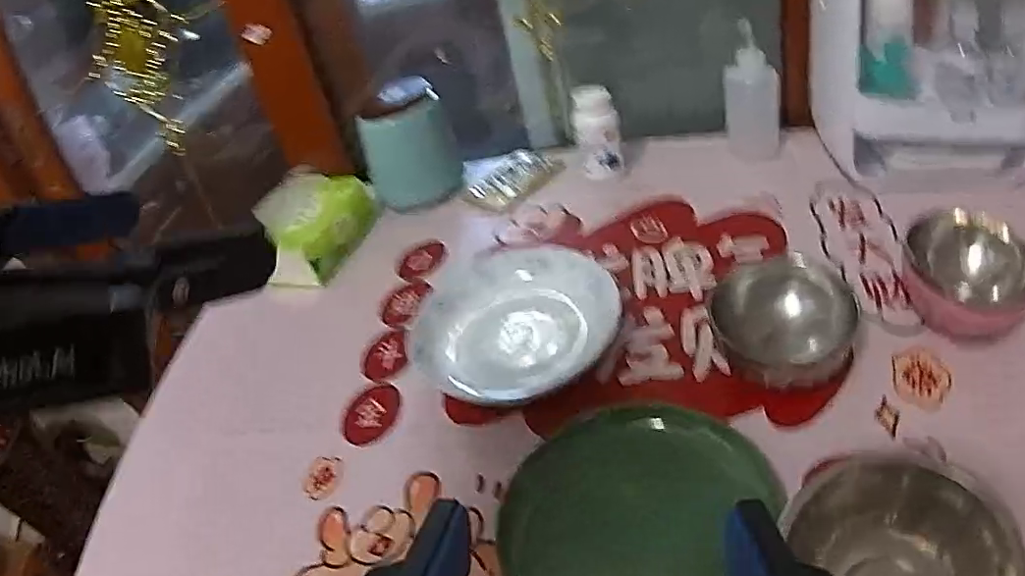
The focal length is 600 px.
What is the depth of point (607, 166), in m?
0.647
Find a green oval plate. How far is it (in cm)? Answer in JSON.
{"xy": [614, 514], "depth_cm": 37.6}
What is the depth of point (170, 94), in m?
0.695
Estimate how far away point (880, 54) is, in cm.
49.3
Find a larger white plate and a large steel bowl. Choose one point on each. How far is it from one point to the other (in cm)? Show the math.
Larger white plate: at (515, 324), depth: about 51.0 cm
Large steel bowl: at (914, 541), depth: about 31.9 cm
Difference across the image: about 29.9 cm
Depth difference = 51.0 - 31.9 = 19.1 cm
Total distance = sqrt(difference across the image^2 + depth difference^2) = sqrt(29.9^2 + 19.1^2) = 35.5 cm
